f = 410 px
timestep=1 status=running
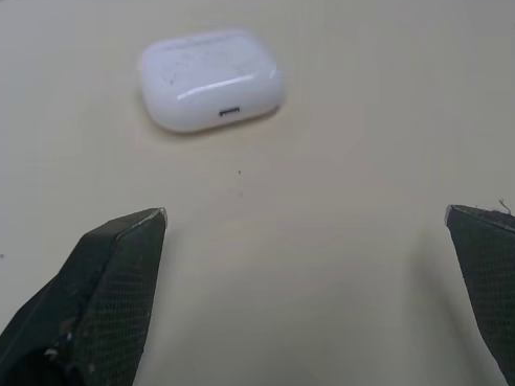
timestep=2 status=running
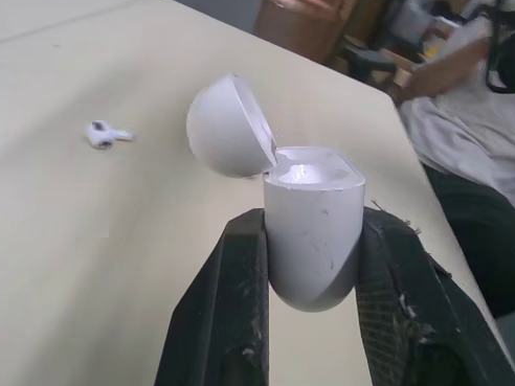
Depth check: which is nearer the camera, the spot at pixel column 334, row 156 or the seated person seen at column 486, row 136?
spot at pixel column 334, row 156
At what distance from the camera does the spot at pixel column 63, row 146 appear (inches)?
9.5
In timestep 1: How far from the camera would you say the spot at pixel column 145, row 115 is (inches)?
6.2
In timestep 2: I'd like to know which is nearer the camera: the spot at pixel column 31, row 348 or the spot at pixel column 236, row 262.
spot at pixel column 236, row 262
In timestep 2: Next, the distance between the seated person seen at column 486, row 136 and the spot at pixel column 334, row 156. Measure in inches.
39.1
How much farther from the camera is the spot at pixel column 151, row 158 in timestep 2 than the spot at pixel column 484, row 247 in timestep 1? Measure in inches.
7.1
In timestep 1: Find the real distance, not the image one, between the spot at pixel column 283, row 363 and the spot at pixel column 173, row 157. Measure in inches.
3.1
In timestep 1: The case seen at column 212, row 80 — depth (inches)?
5.6
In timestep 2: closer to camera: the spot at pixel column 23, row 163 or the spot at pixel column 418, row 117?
spot at pixel column 23, row 163
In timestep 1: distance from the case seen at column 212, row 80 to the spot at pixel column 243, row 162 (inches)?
1.2
